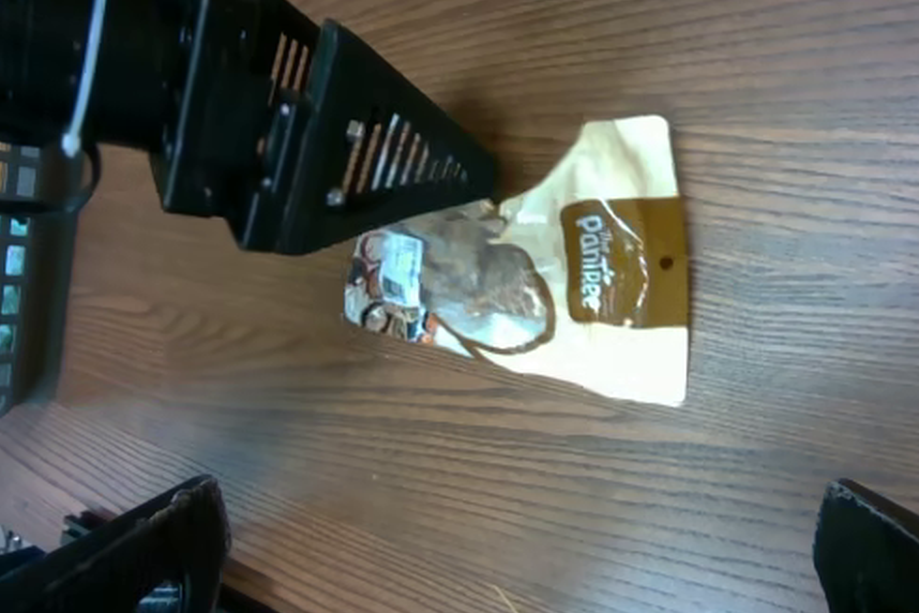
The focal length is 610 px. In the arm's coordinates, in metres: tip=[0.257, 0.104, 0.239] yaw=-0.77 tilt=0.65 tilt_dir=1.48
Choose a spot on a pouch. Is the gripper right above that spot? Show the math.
Pouch: pixel (580, 272)
Going straight down, the gripper lands at: (723, 380)
Error right in the image ≈ -0.070 m
Error up in the image ≈ 0.058 m
Image right, in the arm's axes = (cos(yaw), sin(yaw)) = (cos(-0.77), sin(-0.77)) = (0.718, -0.696)
Image up, in the arm's axes = (-sin(yaw), cos(yaw)) = (0.696, 0.718)
Move = error right * image right + error up * image up = -0.070 * (0.718, -0.696) + 0.058 * (0.696, 0.718) = (-0.010, 0.090) m
Target = tip + move = (0.257, 0.104) + (-0.010, 0.090) = (0.247, 0.194) m
Distance to move = sqrt((-0.010)^2 + 0.090^2) = 0.091 m
Lined up (within 0.02 m)? 0.091 >= 0.02, so no
